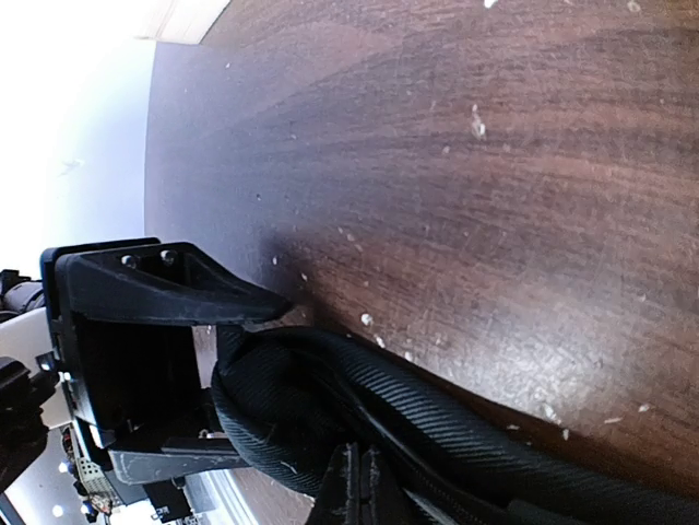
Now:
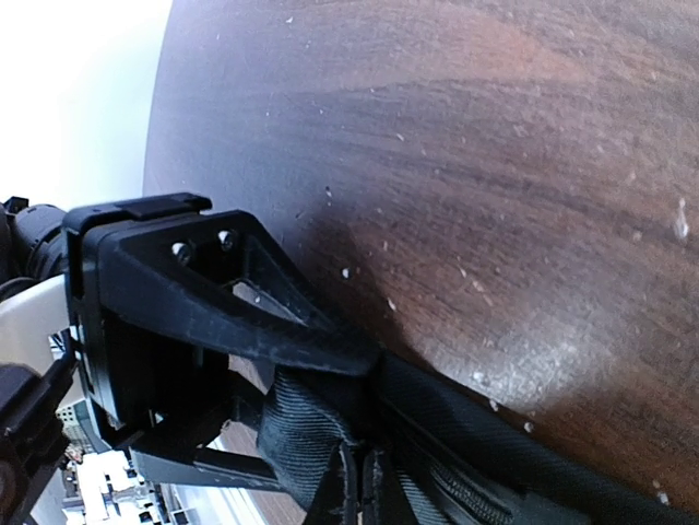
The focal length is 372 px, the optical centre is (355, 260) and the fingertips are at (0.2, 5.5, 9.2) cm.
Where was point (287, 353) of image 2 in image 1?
[208, 312]
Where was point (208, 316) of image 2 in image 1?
[144, 294]
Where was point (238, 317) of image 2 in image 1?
[167, 290]
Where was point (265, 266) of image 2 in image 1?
[201, 273]
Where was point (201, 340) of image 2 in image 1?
[144, 318]
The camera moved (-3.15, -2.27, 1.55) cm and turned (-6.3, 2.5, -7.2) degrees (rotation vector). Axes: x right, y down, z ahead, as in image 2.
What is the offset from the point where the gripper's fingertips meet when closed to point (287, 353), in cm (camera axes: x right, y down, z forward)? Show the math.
Same point in image 1: (208, 312)
Lens distortion: small
Without the rotation = (208, 312) rotated by (6.3, -2.5, 7.2) degrees = (187, 251)
Shift in y = 251 - 353 = -102 px
Pixels from centre = 251 - 260 = -9 px
Depth = (focal length * move down - pixels from centre * move ahead) / shift = (372 * (-2.27) - (-9) * 1.55) / (-102) = (-844.44 - (-13.95)) / (-102) = -830.49 / (-102) = 8.1 cm
Right of the camera = (x - centre x) * depth / focal length = (287 - 355) * 8.1 / 372 = -1.5 cm
Down from the camera = (y - centre y) * depth / focal length = (353 - 260) * 8.1 / 372 = 2.0 cm
From the fingertips = (right, down, depth) - fingertips = (-1.5, 2.0, 8.1) - (0.2, 5.5, 9.2) = (-1.7, -3.5, -1.1) cm
Between the fingers? no
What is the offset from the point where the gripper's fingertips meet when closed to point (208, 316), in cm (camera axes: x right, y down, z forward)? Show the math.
Same point in image 1: (144, 294)
Lens distortion: large, but it has little effect on this depth
Without the rotation = (144, 294) rotated by (6.3, -2.5, 7.2) degrees = (122, 225)
Shift in y = 225 - 316 = -91 px
Pixels from centre = 225 - 260 = -35 px
Depth = (focal length * move down - pixels from centre * move ahead) / shift = (372 * (-2.27) - (-35) * 1.55) / (-91) = (-844.44 - (-54.25)) / (-91) = -790.19 / (-91) = 8.7 cm
Right of the camera ~ -3.7 cm
Down from the camera ~ 1.4 cm
From the fingertips = (right, down, depth) - fingertips = (-3.7, 1.4, 8.7) - (0.2, 5.5, 9.2) = (-3.9, -4.1, -0.5) cm
Between the fingers? no
